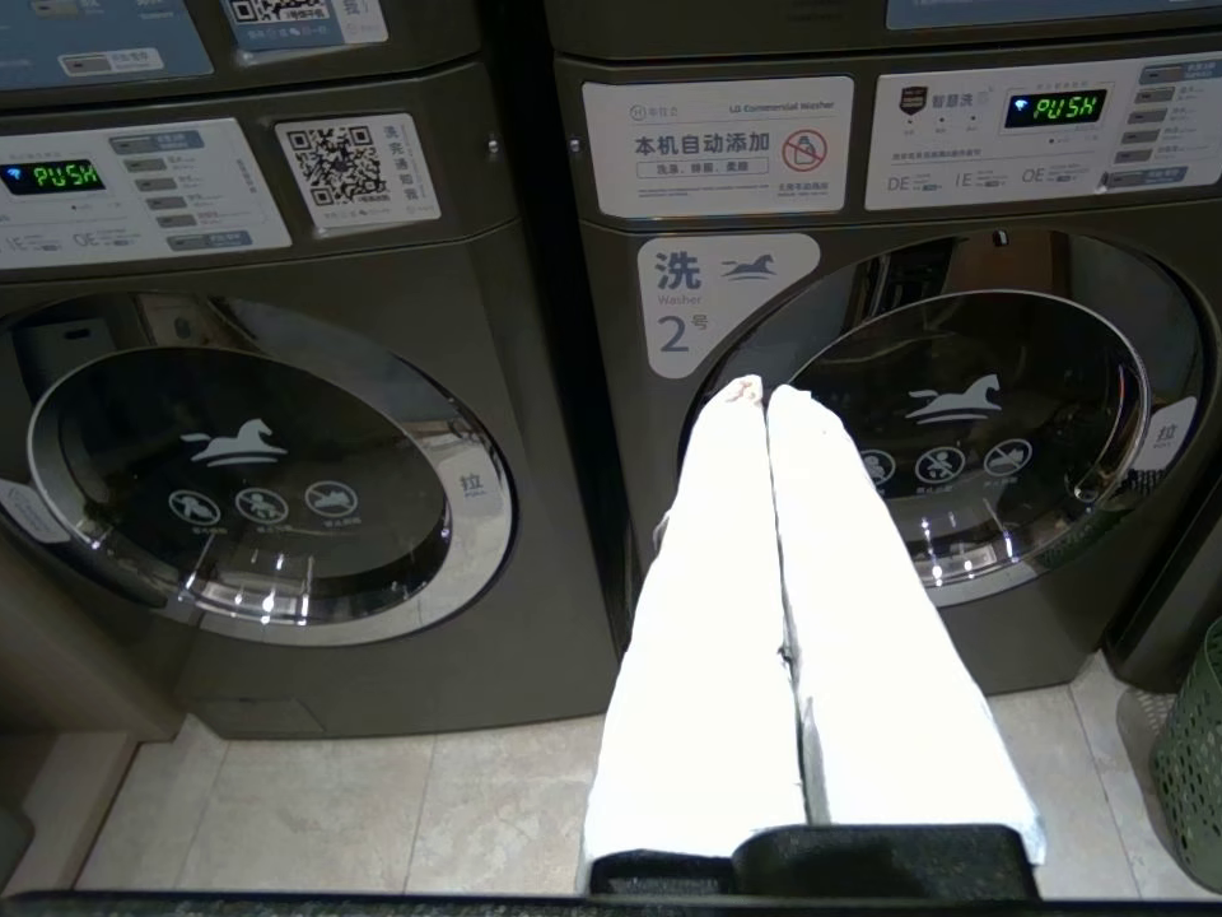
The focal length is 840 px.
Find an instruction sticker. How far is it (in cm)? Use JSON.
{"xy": [707, 148], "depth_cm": 63.1}
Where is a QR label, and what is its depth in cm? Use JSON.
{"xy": [357, 157], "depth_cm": 62.9}
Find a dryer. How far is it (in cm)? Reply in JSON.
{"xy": [978, 214], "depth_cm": 67.6}
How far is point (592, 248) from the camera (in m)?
0.718
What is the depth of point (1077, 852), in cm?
117.3
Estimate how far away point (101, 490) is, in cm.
90.3
